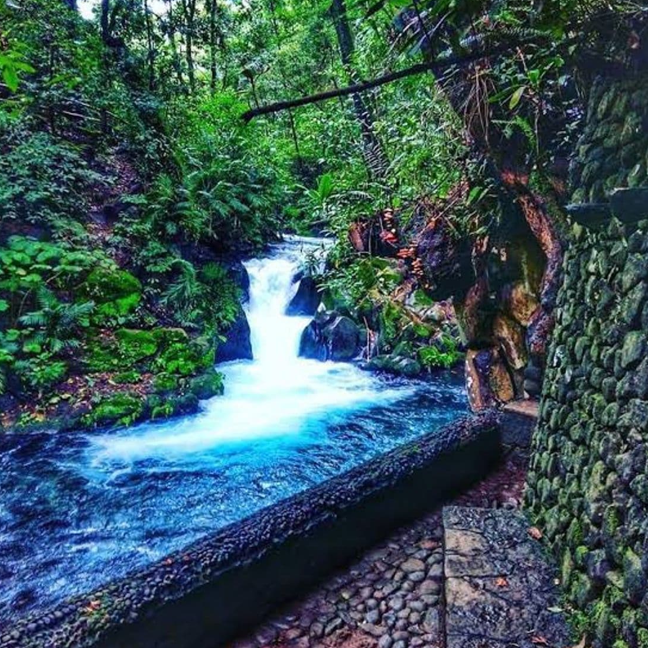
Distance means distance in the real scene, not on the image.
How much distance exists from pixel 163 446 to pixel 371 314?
5951 mm

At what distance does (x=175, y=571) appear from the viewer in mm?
2671

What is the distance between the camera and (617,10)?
7.28 feet

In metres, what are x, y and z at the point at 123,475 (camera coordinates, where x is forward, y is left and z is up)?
(6.17, 2.58, -1.95)

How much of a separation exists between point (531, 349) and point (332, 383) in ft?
18.5

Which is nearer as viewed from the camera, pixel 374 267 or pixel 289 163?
pixel 374 267

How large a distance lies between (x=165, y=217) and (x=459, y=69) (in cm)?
816

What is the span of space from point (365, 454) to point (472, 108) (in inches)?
183

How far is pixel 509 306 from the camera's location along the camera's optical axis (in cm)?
557

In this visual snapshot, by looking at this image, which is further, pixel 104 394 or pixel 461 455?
pixel 104 394

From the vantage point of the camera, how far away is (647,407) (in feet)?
6.83

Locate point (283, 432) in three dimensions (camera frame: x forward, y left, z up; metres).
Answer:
(7.78, 0.65, -1.75)

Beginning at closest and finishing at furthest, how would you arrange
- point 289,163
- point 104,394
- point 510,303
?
point 510,303 → point 104,394 → point 289,163

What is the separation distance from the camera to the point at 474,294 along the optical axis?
20.0 feet

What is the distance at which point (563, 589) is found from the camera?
2693mm

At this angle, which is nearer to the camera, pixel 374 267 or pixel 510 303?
pixel 510 303

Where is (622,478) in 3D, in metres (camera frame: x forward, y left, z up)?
(2.19, -1.37, -0.71)

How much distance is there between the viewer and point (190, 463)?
259 inches

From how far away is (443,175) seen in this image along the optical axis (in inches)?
235

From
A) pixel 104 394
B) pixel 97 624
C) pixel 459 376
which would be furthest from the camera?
pixel 459 376

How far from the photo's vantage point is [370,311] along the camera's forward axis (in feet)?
37.2

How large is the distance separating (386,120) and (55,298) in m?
6.46

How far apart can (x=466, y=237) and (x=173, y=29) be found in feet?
45.0
